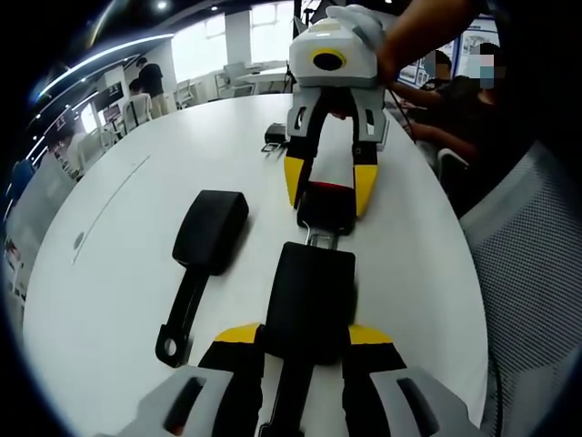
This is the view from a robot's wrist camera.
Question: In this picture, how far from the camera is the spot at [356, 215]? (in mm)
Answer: 171mm, roughly.

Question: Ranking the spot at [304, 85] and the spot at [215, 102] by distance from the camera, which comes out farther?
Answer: That's the spot at [215, 102].

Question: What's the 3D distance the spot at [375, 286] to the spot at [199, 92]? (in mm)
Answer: Best guess: 4678mm.

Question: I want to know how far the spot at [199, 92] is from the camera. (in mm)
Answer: The camera is 2877mm from the spot at [199, 92].

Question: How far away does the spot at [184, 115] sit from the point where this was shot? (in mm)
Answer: I'd say 508mm.

